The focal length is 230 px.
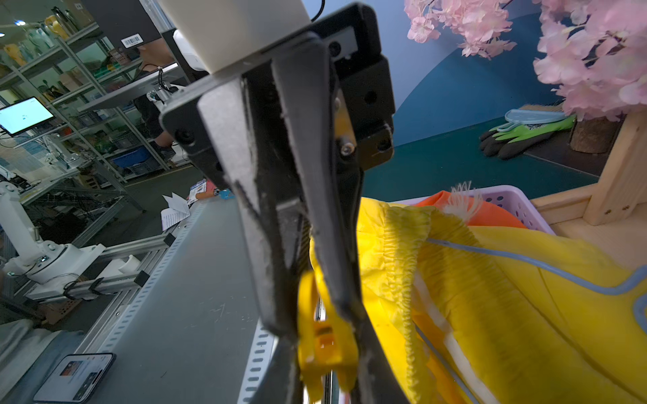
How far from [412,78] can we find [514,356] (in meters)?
0.63

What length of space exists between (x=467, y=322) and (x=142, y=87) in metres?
1.02

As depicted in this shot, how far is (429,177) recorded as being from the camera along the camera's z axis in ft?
1.80

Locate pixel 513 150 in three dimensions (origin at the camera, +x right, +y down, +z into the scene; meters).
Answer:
(0.419, -0.080, 0.501)

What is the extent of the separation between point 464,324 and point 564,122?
0.59m

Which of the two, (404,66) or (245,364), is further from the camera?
(404,66)

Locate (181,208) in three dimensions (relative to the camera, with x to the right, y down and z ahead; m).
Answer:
(-0.524, 0.066, 0.833)

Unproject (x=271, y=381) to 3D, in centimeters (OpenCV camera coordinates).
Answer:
(-1.5, 5.0, 6.4)

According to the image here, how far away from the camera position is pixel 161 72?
73.4cm

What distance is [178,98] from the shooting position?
0.323ft

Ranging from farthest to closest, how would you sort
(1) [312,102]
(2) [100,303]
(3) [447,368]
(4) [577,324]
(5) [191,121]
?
(2) [100,303], (3) [447,368], (4) [577,324], (5) [191,121], (1) [312,102]

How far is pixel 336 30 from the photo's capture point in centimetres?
9.6

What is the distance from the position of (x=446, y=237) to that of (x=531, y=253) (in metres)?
0.06

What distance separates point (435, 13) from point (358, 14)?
1.498 ft

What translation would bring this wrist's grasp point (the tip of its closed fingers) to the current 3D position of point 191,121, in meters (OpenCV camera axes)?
(-0.058, -0.078, 0.002)

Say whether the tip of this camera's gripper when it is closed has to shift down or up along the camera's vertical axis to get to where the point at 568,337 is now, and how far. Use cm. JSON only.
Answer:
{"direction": "down", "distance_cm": 3.5}

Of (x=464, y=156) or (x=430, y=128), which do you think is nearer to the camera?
(x=464, y=156)

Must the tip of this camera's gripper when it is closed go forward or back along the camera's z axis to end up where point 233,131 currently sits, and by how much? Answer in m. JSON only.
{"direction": "back", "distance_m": 0.018}

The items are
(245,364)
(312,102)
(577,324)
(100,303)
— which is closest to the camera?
(312,102)

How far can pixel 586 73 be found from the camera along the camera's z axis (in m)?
0.22

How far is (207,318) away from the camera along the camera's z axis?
1.513 feet

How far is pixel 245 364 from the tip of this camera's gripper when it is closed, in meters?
0.38

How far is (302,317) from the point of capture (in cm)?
6.9

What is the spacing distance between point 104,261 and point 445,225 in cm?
107.3

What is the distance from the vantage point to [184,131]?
10.1 cm

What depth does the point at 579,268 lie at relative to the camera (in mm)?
152
